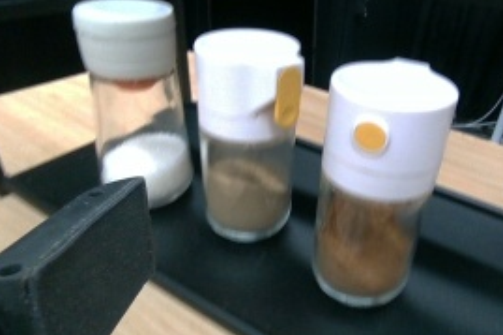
**A vertical line starts at the photo's centre and slides sideways. To reach a side edge without ever crossing the brown spice jar near (376, 178), which way should it slide, right or left? Return JSON.**
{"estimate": "left"}

**Which image half, right or left, should the arm drop a lid in so it shares a side with the salt shaker? Return JSON.**
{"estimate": "left"}

**Which would a vertical shutter slit moving right-to-left across the frame expose last, the salt shaker or the brown spice jar near (376, 178)? Return JSON.**
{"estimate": "the salt shaker"}

**If the screen darkens row by row starting at the top, which of the brown spice jar near (376, 178) or the salt shaker goes dark first? Return JSON.**
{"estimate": "the salt shaker"}

